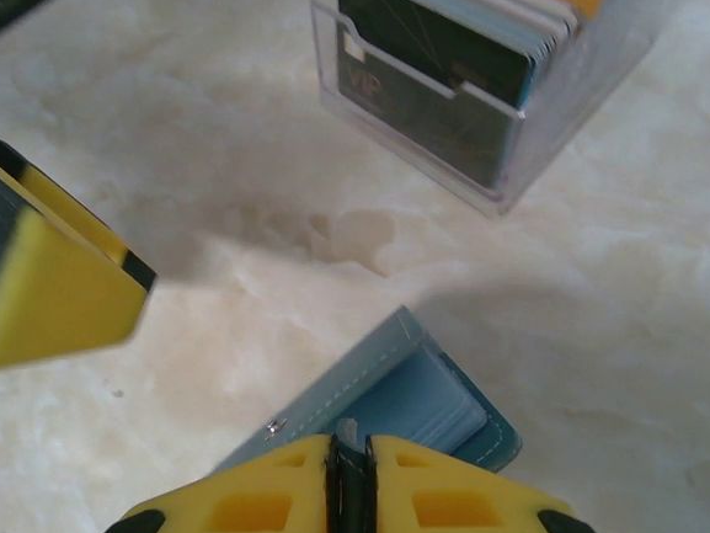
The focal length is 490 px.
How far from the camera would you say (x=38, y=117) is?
301 mm

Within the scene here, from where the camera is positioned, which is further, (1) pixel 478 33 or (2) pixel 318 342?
(2) pixel 318 342

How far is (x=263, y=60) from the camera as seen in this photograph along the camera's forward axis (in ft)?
0.837

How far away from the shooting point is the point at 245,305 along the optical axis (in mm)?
213

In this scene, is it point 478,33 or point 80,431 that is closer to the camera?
point 478,33

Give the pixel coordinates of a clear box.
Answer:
(498,149)

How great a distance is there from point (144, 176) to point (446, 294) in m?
0.173

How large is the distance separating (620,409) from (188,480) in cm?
16.5

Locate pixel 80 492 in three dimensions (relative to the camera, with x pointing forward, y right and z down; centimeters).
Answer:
(20.9, -12.1, 10.0)

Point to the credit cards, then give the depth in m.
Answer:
[438,42], 0.163 m

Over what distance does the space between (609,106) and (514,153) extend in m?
0.056

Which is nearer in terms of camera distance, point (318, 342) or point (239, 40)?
point (318, 342)

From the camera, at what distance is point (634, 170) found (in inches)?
7.06

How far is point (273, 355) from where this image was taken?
0.201 meters

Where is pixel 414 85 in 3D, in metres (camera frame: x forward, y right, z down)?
(0.180, 0.022, -0.067)

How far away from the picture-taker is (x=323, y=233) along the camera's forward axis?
212mm

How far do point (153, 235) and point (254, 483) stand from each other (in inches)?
7.78

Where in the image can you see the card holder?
(449,400)

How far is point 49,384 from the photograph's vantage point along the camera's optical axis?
0.762 ft

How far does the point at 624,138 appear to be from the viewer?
184 mm
